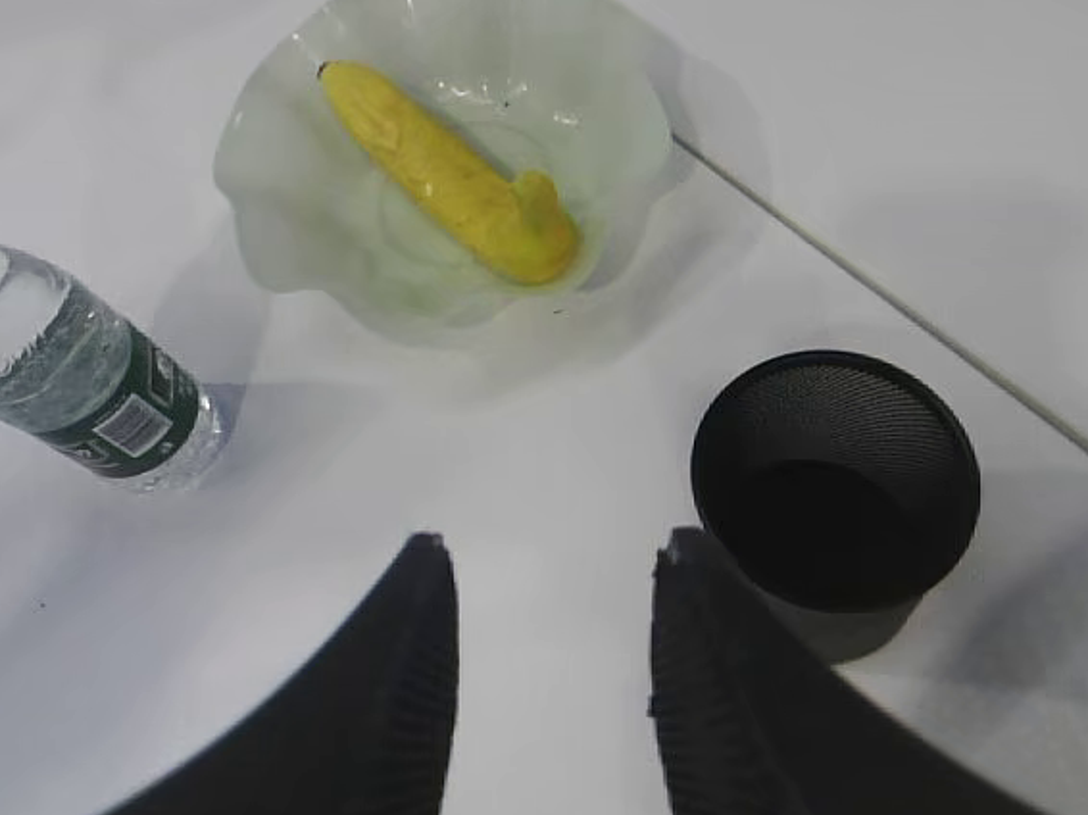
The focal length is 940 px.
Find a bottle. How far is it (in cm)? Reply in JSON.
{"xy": [64, 370], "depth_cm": 34.2}
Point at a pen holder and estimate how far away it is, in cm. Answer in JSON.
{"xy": [833, 477], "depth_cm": 35.3}
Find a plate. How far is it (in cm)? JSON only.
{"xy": [287, 129], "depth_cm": 45.4}
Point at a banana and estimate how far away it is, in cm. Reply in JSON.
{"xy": [448, 175], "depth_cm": 43.0}
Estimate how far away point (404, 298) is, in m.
0.433
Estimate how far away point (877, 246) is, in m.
0.416
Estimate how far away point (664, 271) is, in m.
0.431
